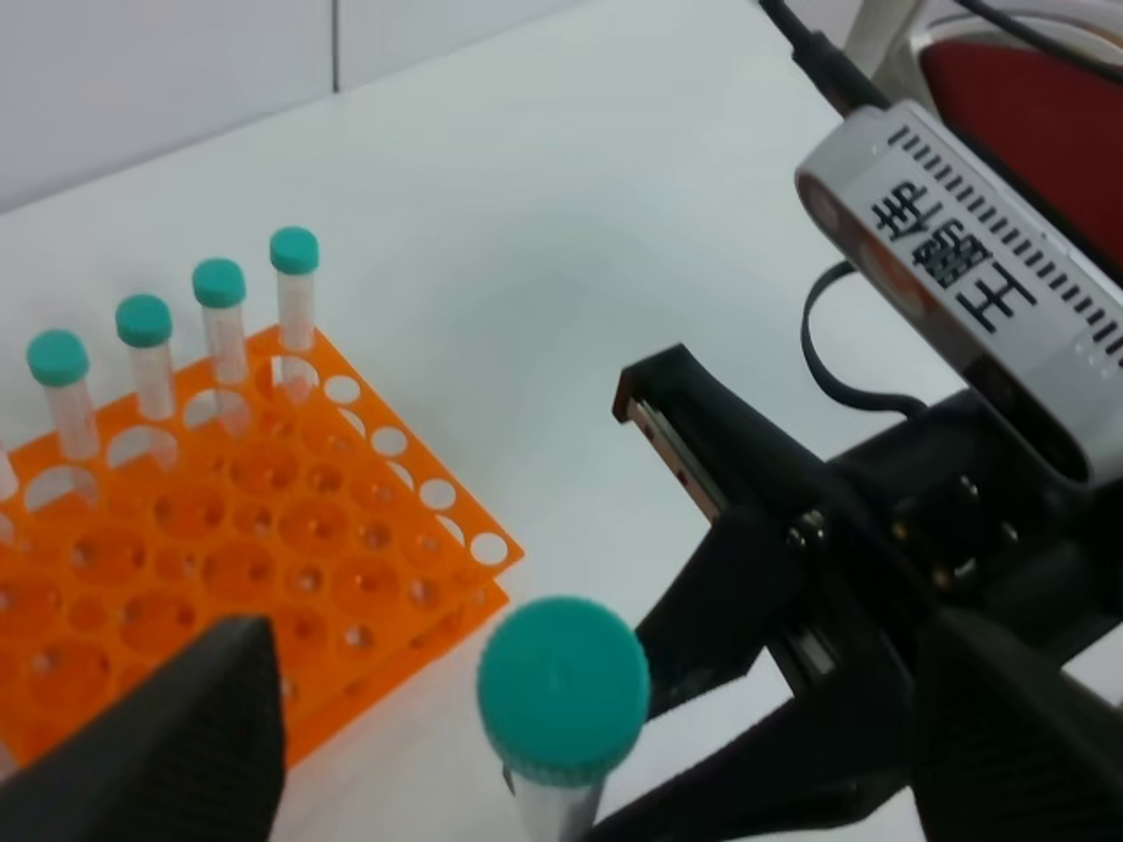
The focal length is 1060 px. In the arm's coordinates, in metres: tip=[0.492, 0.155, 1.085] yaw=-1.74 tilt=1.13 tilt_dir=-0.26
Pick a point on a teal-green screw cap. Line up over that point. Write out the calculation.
Teal-green screw cap: pixel (564, 685)
Where the gripper would land: (599, 687)
Gap right in the picture ≈ -0.005 m
Gap up in the picture ≈ -0.001 m
Picture right, in the arm's axes = (cos(yaw), sin(yaw)) = (cos(-1.74), sin(-1.74)) = (-0.168, -0.986)
Picture up, in the arm's axes = (-sin(yaw), cos(yaw)) = (0.986, -0.168)
Move = gap right * picture right + gap up * picture up = -0.005 * (-0.168, -0.986) + (-0.001) * (0.986, -0.168) = (0.000, 0.005) m
Goal = tip + move = (0.492, 0.155) + (0.000, 0.005) = (0.492, 0.160) m
Distance to move = sqrt(0.000^2 + 0.005^2) = 0.005 m
Already lined up (within 0.02 m)? 0.005 < 0.02, so yes
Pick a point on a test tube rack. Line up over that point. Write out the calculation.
Test tube rack: pixel (318, 518)
Where the gripper would land: (599, 687)
Gap right in the picture ≈ -0.061 m
Gap up in the picture ≈ 0.232 m
Picture right, in the arm's axes = (cos(yaw), sin(yaw)) = (cos(-1.74), sin(-1.74)) = (-0.168, -0.986)
Picture up, in the arm's axes = (-sin(yaw), cos(yaw)) = (0.986, -0.168)
Move = gap right * picture right + gap up * picture up = -0.061 * (-0.168, -0.986) + 0.232 * (0.986, -0.168) = (0.239, 0.021) m
Goal = tip + move = (0.492, 0.155) + (0.239, 0.021) = (0.731, 0.176) m
Distance to move = sqrt(0.239^2 + 0.021^2) = 0.240 m
Already lined up (within 0.02 m)? 0.240 >= 0.02, so no
